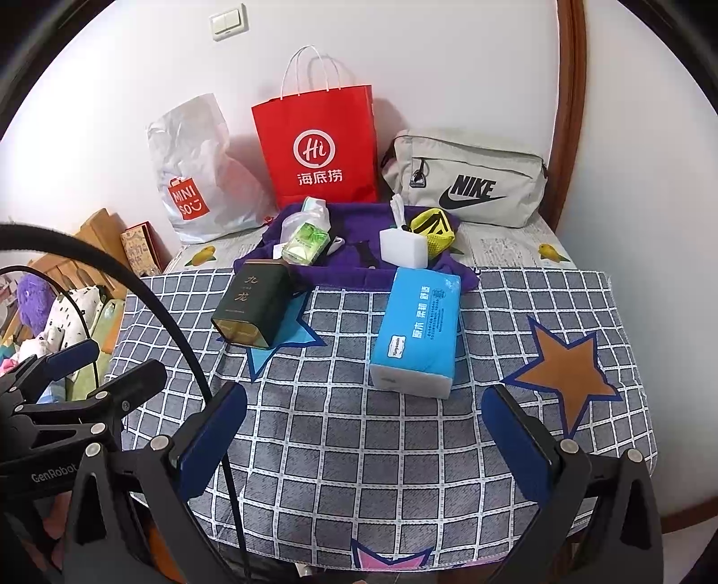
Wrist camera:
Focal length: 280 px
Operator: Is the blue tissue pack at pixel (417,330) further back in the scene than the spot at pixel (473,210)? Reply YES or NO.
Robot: NO
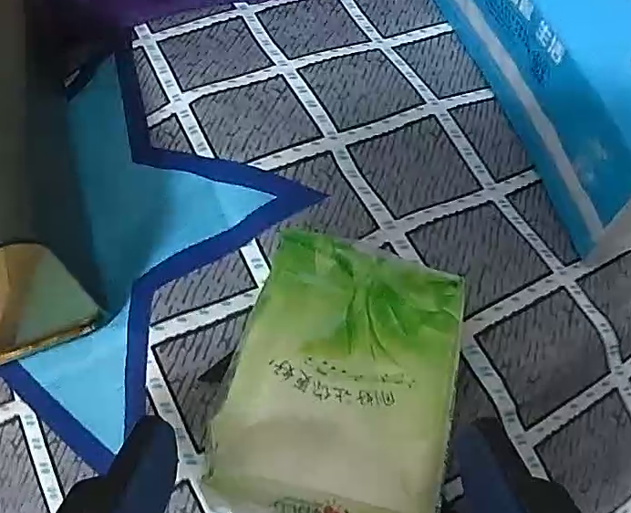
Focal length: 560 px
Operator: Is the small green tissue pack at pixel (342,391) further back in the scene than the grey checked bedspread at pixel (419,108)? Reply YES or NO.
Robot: NO
